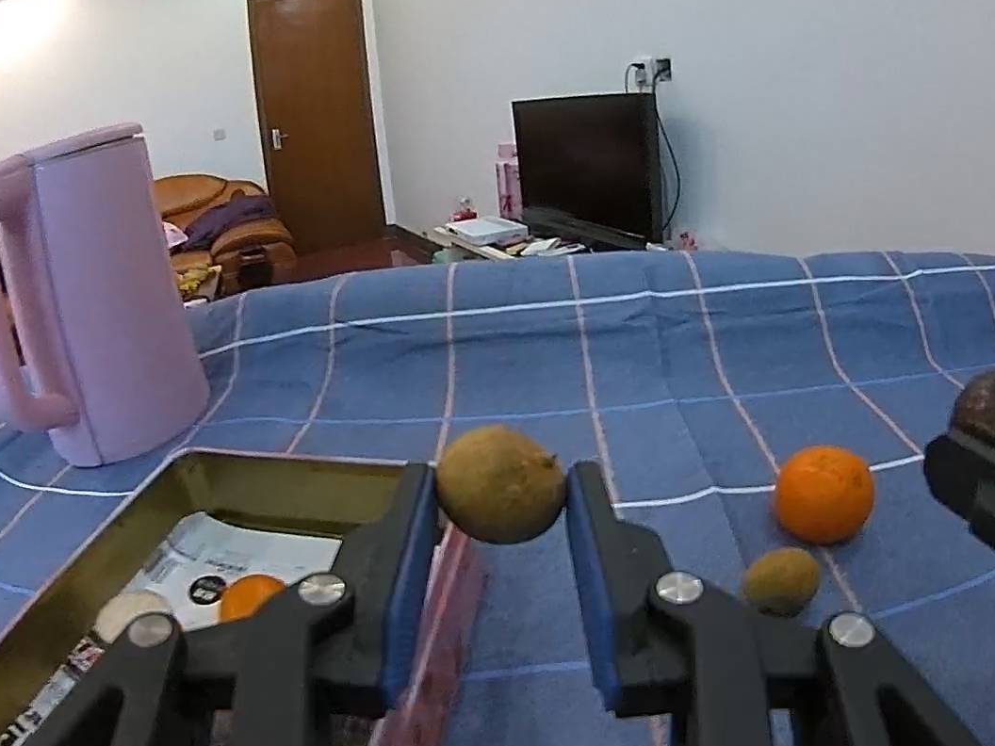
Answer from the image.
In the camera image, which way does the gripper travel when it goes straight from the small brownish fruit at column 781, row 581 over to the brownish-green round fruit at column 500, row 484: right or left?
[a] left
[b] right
a
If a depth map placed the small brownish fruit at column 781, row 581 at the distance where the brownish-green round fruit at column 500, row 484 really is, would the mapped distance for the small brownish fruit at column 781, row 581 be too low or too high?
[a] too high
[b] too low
b
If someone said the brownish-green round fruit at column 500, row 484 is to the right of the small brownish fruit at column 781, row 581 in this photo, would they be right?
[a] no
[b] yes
a
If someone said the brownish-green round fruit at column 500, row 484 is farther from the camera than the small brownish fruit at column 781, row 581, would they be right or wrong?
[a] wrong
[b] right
a
